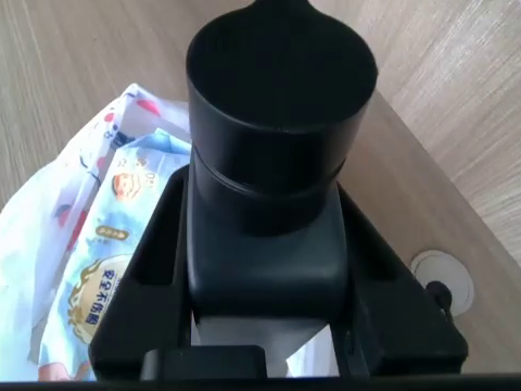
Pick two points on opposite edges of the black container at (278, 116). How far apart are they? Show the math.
Physical size ≈ 3.1 cm
Endpoints: (188, 79), (348, 146)
Size in the image = √((348 - 188)² + (146 - 79)²) = 173 px
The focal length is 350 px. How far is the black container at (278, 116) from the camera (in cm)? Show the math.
Distance = focal length × physical size / size in the image = 350 × 3.1 / 173 = 6.3 cm
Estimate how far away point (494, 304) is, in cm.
32.6
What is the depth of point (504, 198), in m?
0.319
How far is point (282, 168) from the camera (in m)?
0.062
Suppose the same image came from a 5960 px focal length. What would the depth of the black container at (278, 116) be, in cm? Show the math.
Distance = focal length × physical size / size in the image = 5960 × 3.1 / 173 = 106.8 cm
